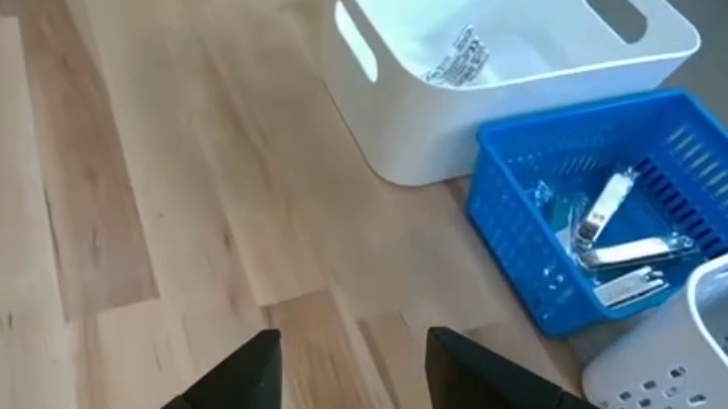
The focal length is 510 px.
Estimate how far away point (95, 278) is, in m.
0.247
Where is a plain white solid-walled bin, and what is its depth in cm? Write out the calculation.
Pixel: (417, 155)
Endpoints: (324, 79), (664, 79)
Apparent size = 664 - 324 = 340 px
Physical size ≈ 19.8 cm
Distance = focal length × physical size / apparent size = 510 × 19.8 / 340 = 29.7 cm
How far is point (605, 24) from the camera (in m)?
0.341
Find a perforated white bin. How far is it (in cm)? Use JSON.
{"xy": [662, 379], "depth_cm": 19.9}
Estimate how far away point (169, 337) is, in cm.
23.7
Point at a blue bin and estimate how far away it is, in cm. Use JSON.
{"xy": [708, 195], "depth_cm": 29.5}
